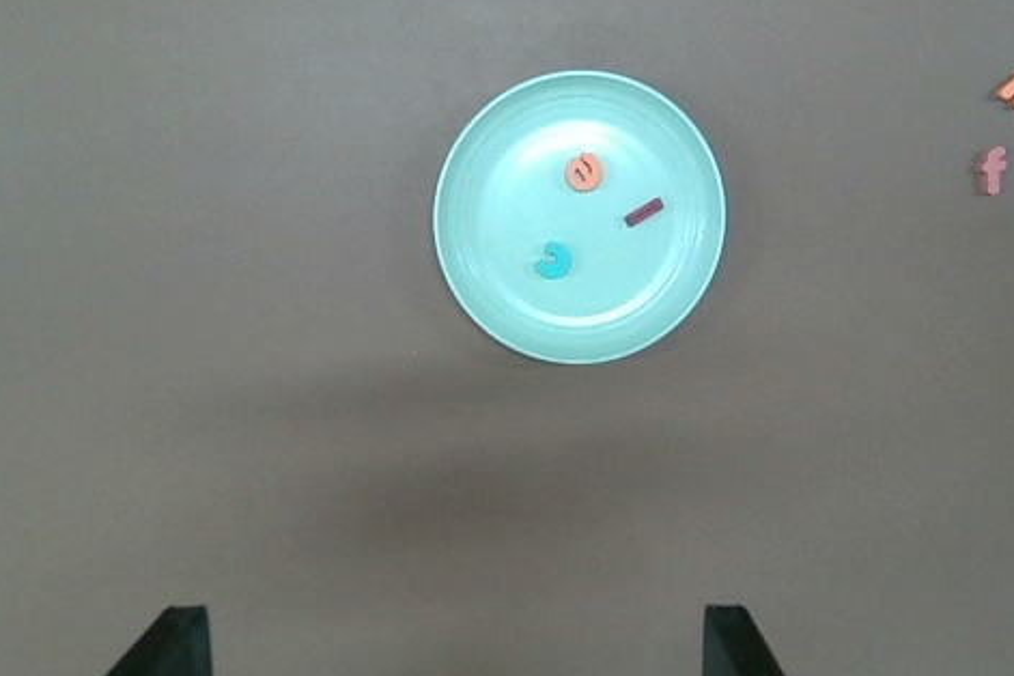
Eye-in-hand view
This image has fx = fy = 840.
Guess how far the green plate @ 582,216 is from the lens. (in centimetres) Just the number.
58.3
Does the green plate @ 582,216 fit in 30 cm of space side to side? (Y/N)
Y
